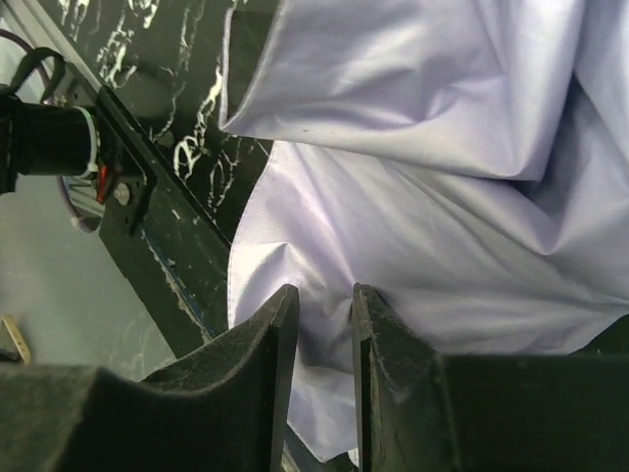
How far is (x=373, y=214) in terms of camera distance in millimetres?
154

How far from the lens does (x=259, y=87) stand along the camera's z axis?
14.4 centimetres

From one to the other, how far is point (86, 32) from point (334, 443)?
438 mm

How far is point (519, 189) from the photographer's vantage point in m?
0.140

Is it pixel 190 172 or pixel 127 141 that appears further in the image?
pixel 127 141

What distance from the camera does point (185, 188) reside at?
0.353 metres

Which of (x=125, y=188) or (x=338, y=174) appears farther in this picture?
(x=125, y=188)

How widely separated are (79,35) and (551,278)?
0.480m

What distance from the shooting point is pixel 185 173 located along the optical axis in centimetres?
34.5

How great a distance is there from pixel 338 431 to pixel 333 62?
5.28 inches

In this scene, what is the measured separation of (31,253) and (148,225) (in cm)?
30.4

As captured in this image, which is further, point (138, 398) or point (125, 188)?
point (125, 188)

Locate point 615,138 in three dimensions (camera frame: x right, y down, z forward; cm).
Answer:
(8.2, -2.7, 11.4)

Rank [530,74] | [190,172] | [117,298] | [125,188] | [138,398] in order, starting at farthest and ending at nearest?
[117,298]
[125,188]
[190,172]
[530,74]
[138,398]

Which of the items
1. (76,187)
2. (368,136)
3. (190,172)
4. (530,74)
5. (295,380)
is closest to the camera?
(530,74)

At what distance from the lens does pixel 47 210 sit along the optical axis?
54.3cm

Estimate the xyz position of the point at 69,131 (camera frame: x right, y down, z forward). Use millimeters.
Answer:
(-209, -90, 393)

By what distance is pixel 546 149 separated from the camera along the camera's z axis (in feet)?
0.405

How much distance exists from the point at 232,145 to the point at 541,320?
0.229 metres

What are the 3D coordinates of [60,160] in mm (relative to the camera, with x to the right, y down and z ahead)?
(-218, -65, 395)

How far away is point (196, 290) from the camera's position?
0.351 meters

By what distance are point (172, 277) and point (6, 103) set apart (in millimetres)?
178

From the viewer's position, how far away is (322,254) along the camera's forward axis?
162mm
